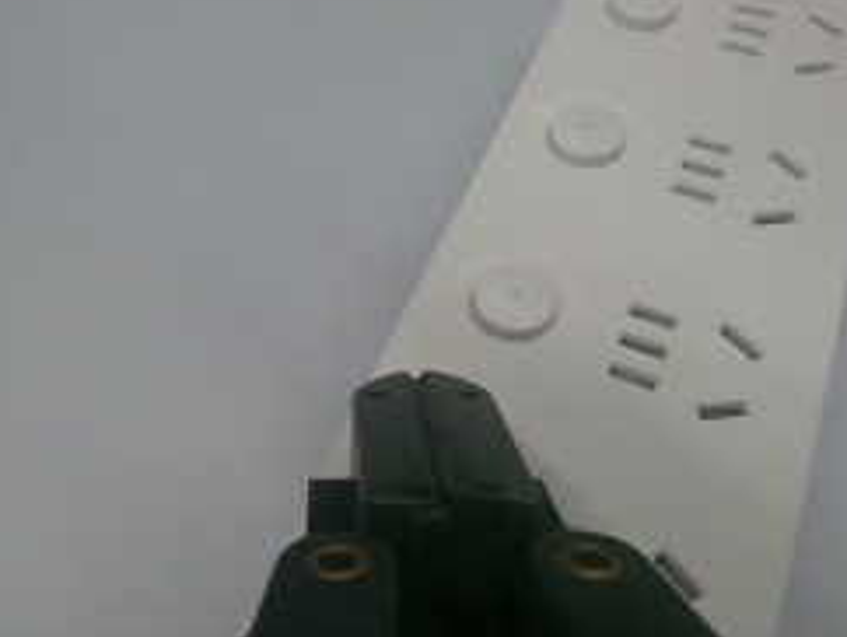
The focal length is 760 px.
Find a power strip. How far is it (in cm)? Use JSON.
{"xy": [635, 288], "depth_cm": 12.5}
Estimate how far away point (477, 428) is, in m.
0.087
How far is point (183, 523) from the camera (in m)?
0.145
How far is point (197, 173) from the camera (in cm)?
18.8
